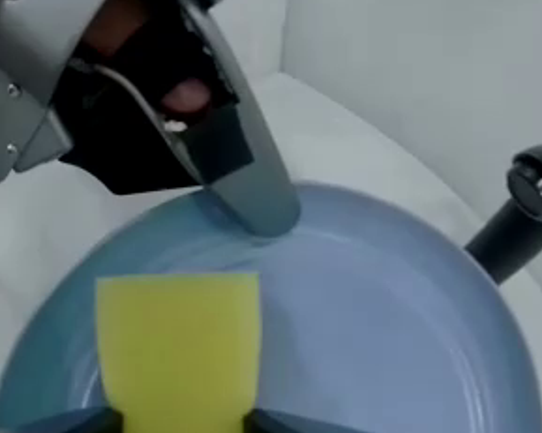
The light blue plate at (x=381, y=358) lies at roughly 125 millimeters from the camera.
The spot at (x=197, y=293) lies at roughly 92 millimeters from the camera.
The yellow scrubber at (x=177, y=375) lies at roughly 82 millimeters from the camera.
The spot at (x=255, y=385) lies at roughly 89 millimeters from the camera.
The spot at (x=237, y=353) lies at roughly 90 millimeters from the camera.
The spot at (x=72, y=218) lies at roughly 187 millimeters from the camera.
